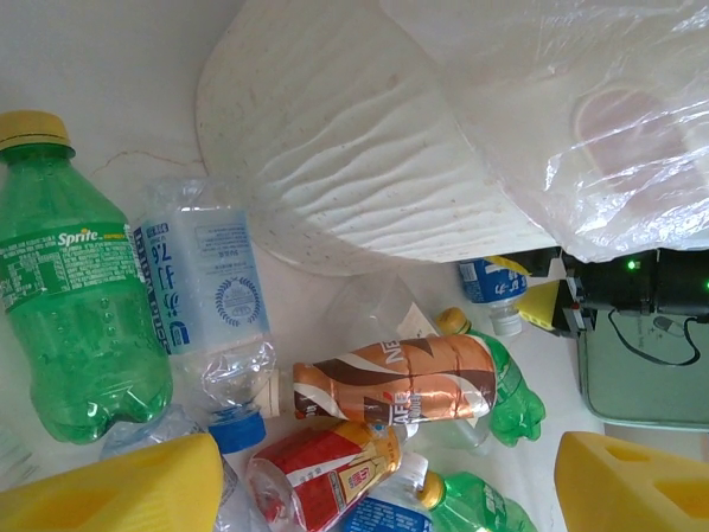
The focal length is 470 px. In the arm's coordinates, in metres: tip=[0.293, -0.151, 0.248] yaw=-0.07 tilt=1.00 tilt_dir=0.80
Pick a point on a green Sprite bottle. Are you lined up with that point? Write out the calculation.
Green Sprite bottle: pixel (75, 299)
Going straight down, the gripper lands at: (115, 427)
Gap right in the image ~ -0.026 m
Gap up in the image ~ 0.057 m
Image right, in the arm's axes = (cos(yaw), sin(yaw)) = (cos(-0.07), sin(-0.07)) = (0.998, -0.070)
Image up, in the arm's axes = (-sin(yaw), cos(yaw)) = (0.070, 0.998)
Move = gap right * image right + gap up * image up = -0.026 * (0.998, -0.070) + 0.057 * (0.070, 0.998) = (-0.022, 0.059) m
New position = tip + move = (0.293, -0.151) + (-0.022, 0.059) = (0.271, -0.092) m
Length of the move = sqrt((-0.022)**2 + 0.059**2) = 0.063 m
Lined up (within 0.02 m)? 0.063 >= 0.02, so no
